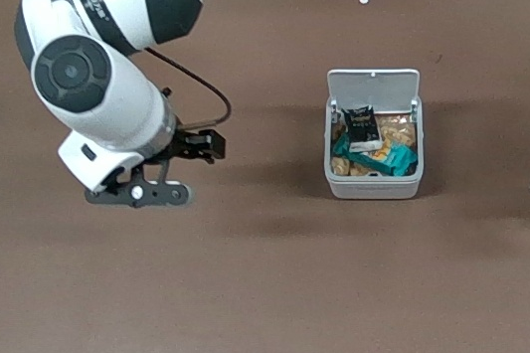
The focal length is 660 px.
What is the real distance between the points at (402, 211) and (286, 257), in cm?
20.6
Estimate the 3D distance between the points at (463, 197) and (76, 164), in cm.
62.4
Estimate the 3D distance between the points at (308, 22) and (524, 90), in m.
0.418
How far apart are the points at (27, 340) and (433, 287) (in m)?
0.653
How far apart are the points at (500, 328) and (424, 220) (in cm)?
20.9
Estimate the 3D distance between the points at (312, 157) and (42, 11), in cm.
57.8
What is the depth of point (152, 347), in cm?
103.3
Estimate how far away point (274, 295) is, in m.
1.056
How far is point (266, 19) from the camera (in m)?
1.240
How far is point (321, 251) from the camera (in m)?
1.082
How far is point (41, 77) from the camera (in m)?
0.584
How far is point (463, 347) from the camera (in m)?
1.021
